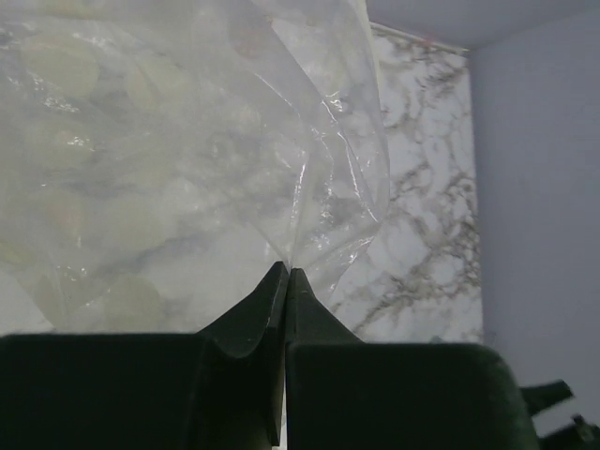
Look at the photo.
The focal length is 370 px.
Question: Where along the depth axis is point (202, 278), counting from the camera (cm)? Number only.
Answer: 33.6

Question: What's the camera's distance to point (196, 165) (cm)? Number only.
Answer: 32.9

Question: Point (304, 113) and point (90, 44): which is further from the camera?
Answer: point (304, 113)

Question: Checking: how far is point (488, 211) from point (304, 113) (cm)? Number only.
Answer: 51.2

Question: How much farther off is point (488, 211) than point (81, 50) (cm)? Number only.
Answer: 45.8

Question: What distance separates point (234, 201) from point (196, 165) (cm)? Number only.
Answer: 5.0

